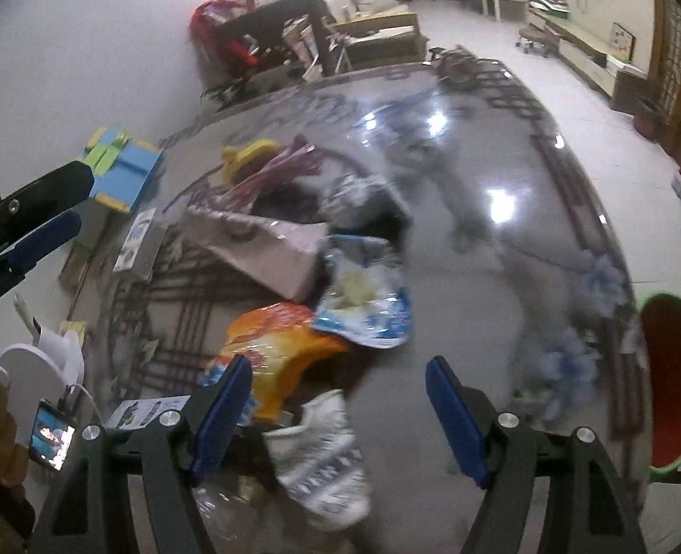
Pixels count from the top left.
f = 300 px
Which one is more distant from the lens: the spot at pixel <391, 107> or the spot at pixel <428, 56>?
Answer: the spot at pixel <428, 56>
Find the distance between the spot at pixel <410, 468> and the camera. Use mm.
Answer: ~177 mm
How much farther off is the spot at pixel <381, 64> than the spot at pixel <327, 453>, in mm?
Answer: ~1523 mm
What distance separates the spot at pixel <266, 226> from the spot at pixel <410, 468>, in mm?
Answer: ~233 mm
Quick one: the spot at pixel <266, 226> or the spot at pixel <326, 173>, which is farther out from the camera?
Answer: the spot at pixel <326, 173>
